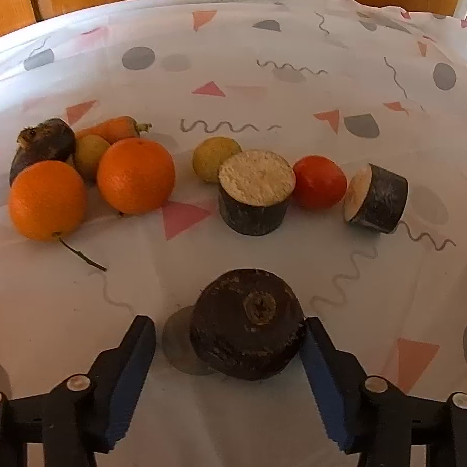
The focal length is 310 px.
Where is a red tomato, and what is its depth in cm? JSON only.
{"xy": [318, 183], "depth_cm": 14.6}
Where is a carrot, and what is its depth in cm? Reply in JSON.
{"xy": [112, 126], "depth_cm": 16.7}
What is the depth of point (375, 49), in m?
0.236
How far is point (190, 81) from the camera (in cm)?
22.8
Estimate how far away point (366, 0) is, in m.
0.368
